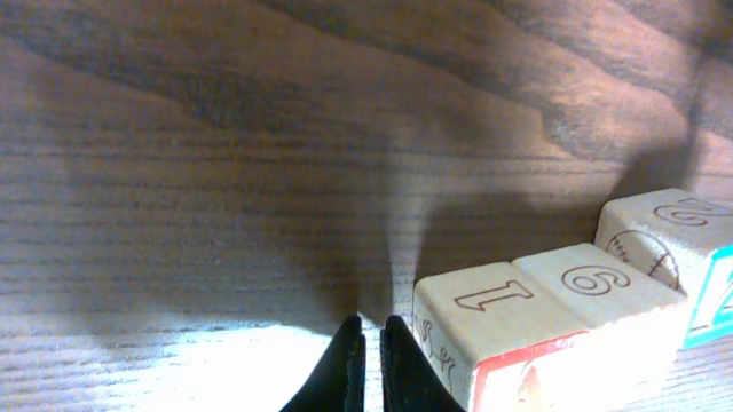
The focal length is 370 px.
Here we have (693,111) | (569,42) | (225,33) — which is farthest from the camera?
(693,111)

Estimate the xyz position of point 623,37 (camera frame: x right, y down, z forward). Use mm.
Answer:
(62, -41, 90)

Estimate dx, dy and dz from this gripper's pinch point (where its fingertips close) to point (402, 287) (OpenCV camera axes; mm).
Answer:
(10, -12, 2)

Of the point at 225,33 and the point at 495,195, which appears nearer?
the point at 225,33

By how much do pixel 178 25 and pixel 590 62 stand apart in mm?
90

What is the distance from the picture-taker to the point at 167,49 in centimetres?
6.3

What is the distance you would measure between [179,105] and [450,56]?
0.054 metres

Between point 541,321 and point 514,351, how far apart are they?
0.012m

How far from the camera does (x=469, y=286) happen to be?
0.093 meters

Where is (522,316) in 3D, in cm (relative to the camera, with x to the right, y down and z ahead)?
(3.4, 2.5, 8.3)

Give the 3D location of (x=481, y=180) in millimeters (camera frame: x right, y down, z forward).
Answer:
(28, -6, 93)

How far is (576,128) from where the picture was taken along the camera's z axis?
0.315ft

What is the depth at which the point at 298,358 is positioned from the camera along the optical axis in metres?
0.096

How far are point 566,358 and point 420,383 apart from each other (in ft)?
0.126

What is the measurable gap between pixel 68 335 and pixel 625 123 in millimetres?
143

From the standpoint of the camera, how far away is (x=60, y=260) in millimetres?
70

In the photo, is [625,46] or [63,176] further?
[625,46]

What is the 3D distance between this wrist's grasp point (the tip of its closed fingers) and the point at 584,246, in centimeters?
7.0

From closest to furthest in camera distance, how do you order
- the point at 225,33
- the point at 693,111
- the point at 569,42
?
1. the point at 225,33
2. the point at 569,42
3. the point at 693,111

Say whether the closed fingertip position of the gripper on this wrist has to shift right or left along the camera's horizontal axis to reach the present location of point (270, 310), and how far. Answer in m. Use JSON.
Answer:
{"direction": "left", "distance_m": 0.022}

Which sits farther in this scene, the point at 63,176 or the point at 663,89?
the point at 663,89

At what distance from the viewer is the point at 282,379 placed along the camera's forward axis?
0.097 meters

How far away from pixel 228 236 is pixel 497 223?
0.067 metres

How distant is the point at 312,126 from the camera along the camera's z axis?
0.075 meters

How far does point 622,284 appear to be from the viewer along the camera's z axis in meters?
0.092

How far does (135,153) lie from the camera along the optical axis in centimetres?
6.7

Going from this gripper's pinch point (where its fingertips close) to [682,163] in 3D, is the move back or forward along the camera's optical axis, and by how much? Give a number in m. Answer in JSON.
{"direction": "forward", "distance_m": 0.018}
